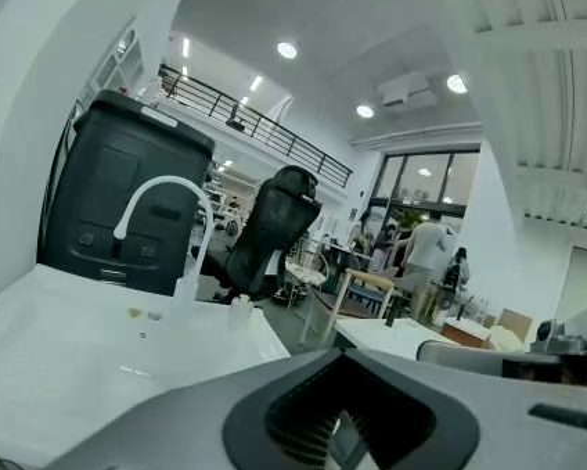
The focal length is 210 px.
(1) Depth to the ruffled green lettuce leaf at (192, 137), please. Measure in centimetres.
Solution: ruffled green lettuce leaf not visible
(2) Find a bottle and give the pixel.
Solution: (240, 308)
